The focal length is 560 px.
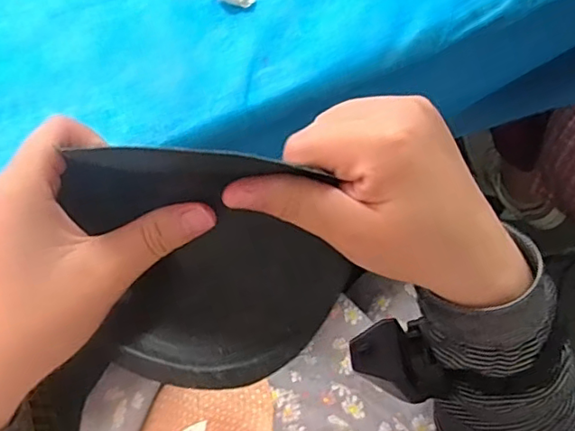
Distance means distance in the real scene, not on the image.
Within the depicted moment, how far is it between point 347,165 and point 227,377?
106 mm

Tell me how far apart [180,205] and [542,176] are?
647 mm

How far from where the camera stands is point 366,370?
30.2cm

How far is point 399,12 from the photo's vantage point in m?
0.43

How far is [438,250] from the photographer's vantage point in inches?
9.52

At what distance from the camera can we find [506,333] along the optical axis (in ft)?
0.87

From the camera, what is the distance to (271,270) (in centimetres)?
26.9

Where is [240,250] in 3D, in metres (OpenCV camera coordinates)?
(-0.023, 0.017, 0.273)

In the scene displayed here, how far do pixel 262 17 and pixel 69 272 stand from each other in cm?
26.8

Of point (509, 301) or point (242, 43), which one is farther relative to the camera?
point (242, 43)

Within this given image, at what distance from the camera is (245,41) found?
0.42 m

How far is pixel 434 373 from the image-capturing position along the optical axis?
11.83 inches

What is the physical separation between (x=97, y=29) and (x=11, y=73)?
0.07 meters

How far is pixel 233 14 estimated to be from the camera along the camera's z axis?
16.66 inches

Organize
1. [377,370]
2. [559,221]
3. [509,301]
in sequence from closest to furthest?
[509,301], [377,370], [559,221]

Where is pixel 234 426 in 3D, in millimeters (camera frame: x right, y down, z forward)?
(-38, 151, 404)

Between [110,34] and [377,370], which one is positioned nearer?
[377,370]

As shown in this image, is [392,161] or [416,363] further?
[416,363]

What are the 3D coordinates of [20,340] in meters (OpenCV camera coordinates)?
(-0.108, 0.050, 0.227)

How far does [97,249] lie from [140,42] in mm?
228

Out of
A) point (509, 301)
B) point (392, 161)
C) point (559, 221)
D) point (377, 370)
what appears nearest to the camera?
point (392, 161)

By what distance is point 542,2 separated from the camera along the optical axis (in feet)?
1.51

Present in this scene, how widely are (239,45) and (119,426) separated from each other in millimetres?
326
